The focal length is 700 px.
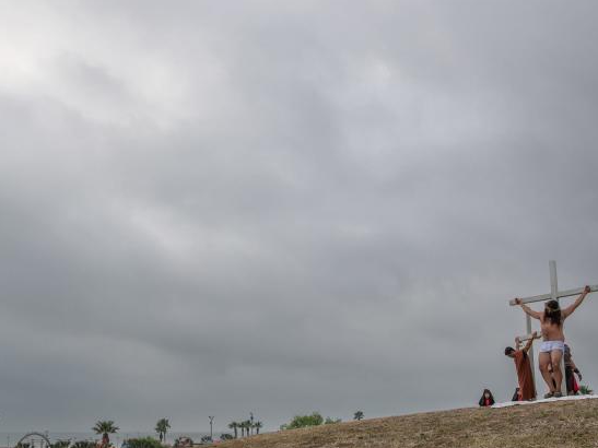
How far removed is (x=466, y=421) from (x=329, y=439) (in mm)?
3863

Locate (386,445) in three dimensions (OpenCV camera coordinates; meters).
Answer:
(2.13, 5.41, 17.15)

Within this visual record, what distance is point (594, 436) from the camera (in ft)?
45.5

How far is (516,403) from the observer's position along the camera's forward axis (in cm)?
1937

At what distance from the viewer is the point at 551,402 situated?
1837 centimetres

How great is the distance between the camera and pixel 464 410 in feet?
67.2

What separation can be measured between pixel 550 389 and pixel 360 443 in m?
5.77

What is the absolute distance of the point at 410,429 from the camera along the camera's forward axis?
61.0 feet

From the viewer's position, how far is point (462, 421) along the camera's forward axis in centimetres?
1825

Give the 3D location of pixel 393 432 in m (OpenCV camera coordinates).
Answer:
(2.51, 5.58, 18.81)

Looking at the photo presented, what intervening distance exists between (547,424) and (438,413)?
5.31 metres

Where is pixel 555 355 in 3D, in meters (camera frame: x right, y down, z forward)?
(6.98, 3.59, 19.27)

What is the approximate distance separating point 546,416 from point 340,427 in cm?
699

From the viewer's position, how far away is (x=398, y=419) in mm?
21447

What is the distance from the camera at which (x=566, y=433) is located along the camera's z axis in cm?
1453

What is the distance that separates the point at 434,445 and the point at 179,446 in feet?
58.6

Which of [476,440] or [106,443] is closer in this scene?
[476,440]

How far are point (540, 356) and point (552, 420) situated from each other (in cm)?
379

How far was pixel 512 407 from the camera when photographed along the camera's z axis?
747 inches
